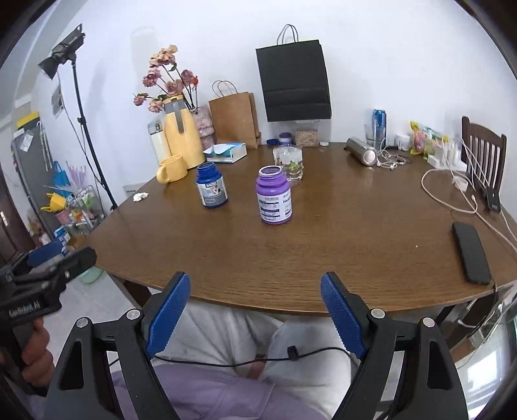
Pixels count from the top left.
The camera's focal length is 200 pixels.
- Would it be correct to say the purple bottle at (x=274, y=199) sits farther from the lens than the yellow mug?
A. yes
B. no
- B.
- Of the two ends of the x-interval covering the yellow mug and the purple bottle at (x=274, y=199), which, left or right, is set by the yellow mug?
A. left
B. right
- A.
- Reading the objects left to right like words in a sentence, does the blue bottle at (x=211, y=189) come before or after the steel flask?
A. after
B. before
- B.
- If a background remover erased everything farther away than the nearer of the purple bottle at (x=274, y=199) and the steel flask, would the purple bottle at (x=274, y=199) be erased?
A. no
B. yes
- A.
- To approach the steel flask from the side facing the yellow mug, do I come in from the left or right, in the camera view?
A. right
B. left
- B.
